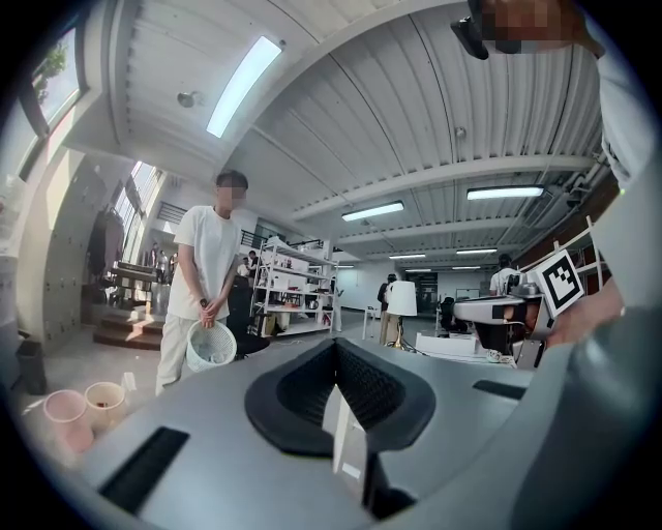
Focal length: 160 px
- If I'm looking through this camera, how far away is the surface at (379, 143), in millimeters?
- Estimated at 1647 millimeters.
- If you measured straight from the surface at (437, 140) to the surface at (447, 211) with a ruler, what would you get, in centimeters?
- roughly 189.6 centimeters
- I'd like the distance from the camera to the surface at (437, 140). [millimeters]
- About 1392 millimeters.
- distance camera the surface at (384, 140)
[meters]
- Estimated at 1.581 meters.
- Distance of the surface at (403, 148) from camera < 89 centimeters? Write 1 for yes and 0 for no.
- 0
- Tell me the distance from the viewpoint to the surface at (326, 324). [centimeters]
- About 418.2 centimeters.
